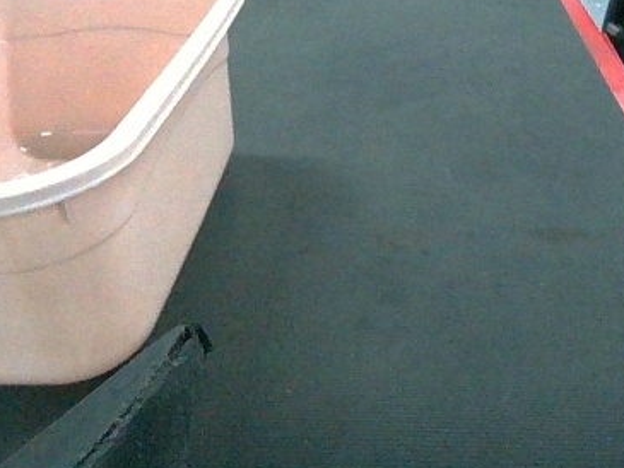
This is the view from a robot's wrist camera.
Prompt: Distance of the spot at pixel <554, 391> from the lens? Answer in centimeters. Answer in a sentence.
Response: The picture puts the spot at pixel <554, 391> at a depth of 36.5 cm.

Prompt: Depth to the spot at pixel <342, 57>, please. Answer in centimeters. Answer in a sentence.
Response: Relative to the camera, the spot at pixel <342, 57> sits at a depth of 79.7 cm.

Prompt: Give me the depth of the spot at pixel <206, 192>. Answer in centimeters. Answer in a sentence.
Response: The spot at pixel <206, 192> has a depth from the camera of 49.9 cm.

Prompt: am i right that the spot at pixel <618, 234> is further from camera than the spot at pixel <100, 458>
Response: yes

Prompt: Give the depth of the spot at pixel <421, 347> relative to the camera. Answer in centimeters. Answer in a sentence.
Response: The z-distance from the camera to the spot at pixel <421, 347> is 40.0 cm.

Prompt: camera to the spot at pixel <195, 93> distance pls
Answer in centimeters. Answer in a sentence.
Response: From the lens, the spot at pixel <195, 93> is about 43.3 cm away.

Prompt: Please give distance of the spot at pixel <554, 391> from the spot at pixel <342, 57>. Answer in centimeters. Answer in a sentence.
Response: The spot at pixel <342, 57> lies at a distance from the spot at pixel <554, 391> of about 53.2 cm.

